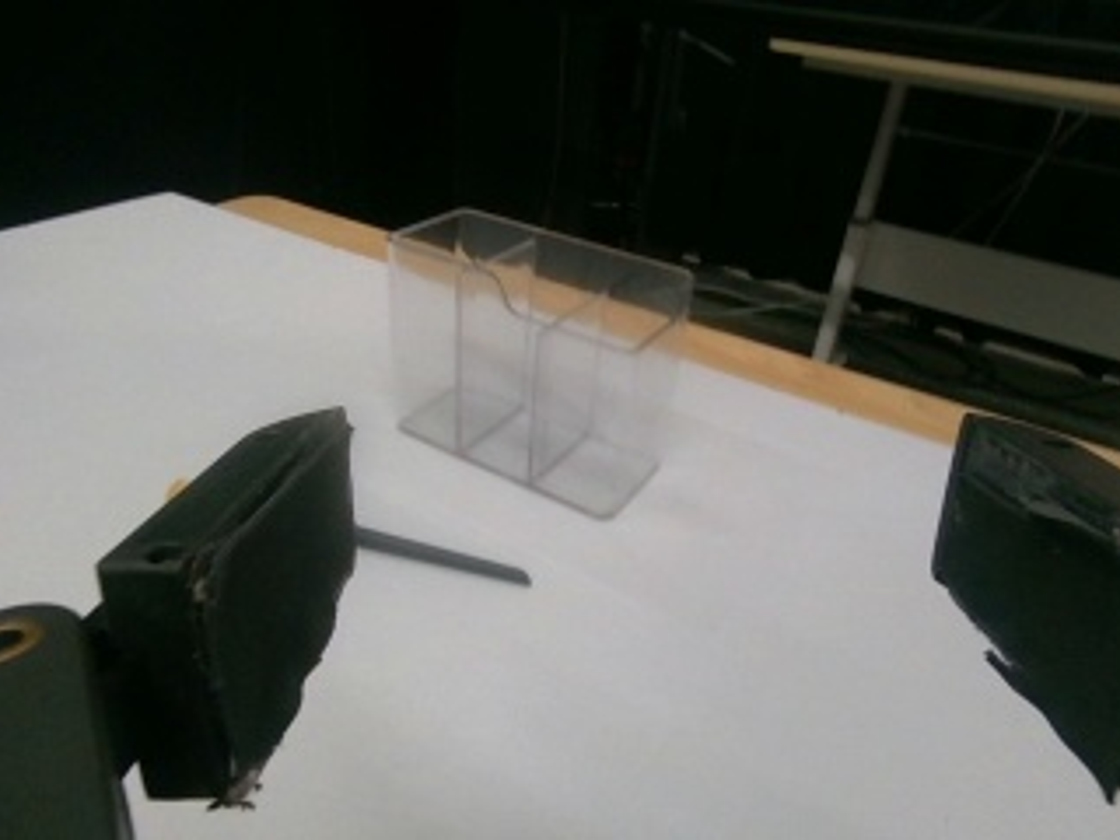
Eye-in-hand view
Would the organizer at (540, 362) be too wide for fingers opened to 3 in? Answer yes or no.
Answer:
yes
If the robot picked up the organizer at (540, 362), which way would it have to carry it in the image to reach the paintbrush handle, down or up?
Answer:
down
